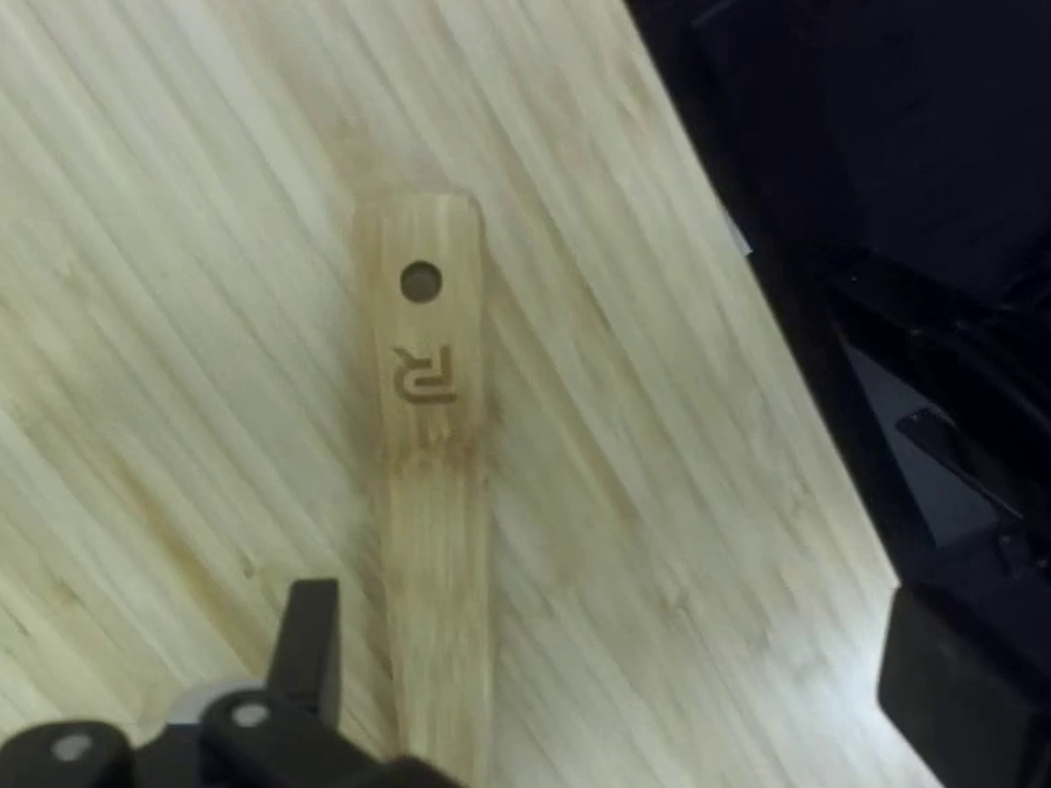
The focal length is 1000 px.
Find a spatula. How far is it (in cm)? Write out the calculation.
Location: (434, 505)
Endpoints: (373, 496), (490, 488)
Apparent size = sqrt((490 - 373)^2 + (496 - 488)^2) = 117 px
Real size ≈ 2.4 cm
Depth = focal length * real size / apparent size = 1000 * 2.4 / 117 = 20.5 cm
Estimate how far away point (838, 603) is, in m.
0.221
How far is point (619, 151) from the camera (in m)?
0.184
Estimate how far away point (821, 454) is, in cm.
20.7
